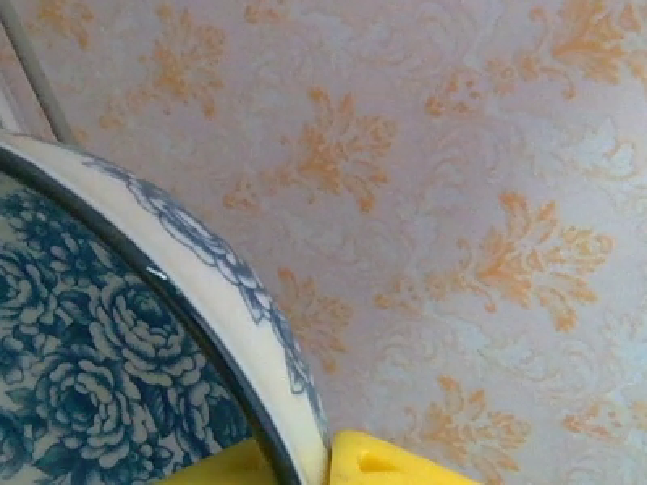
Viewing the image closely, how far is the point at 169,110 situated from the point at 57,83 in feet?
0.29

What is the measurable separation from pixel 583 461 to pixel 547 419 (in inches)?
0.88

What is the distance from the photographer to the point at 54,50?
0.36 meters

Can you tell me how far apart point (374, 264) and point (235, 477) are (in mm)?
217

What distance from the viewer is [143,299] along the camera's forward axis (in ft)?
0.40

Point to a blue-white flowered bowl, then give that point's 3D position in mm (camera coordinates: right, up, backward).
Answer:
(10, 379), at (-67, -29, -135)

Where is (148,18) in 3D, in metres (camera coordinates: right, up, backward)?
(-0.088, 0.112, -0.312)

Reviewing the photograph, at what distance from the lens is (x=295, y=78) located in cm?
28.0

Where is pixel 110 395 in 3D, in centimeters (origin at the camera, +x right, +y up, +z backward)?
(-4.5, -3.2, -13.4)

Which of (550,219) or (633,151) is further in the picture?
(550,219)

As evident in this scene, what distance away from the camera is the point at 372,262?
0.29 m

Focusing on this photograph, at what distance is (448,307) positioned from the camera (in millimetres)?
277

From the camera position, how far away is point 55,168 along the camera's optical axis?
0.07m

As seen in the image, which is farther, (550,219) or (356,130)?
(356,130)

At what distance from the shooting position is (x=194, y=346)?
0.400 ft

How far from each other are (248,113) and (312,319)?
0.350 feet

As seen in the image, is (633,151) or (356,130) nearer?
(633,151)

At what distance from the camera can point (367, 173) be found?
276mm
